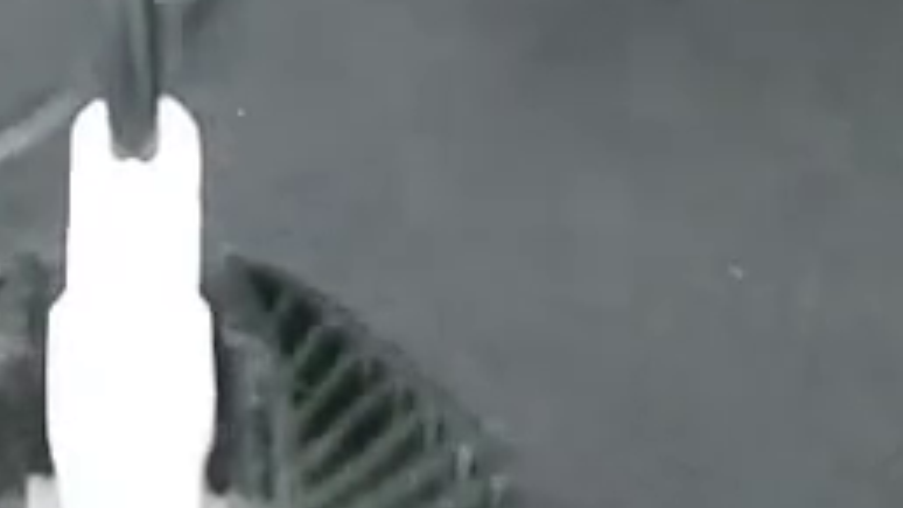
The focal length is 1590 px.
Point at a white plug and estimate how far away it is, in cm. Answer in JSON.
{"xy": [127, 485], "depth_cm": 11.5}
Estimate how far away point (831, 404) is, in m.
0.20
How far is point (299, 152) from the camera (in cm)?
19.9
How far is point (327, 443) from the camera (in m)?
0.10
